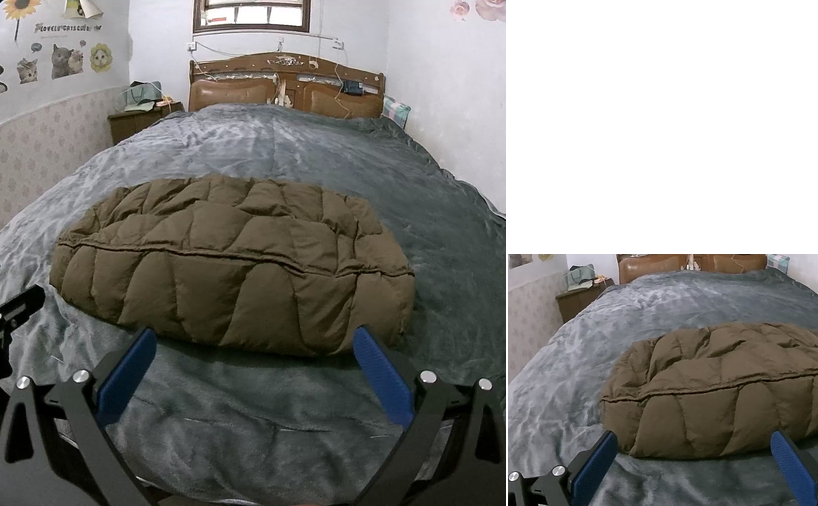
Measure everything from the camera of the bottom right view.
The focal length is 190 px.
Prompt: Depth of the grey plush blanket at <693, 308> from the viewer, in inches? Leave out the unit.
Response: 33

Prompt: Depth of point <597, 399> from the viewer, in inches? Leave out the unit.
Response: 14

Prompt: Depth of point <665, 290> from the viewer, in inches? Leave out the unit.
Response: 49

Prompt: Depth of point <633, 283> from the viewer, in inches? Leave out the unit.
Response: 62

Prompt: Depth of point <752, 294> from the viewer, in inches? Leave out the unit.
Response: 39

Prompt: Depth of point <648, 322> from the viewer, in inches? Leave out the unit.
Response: 28

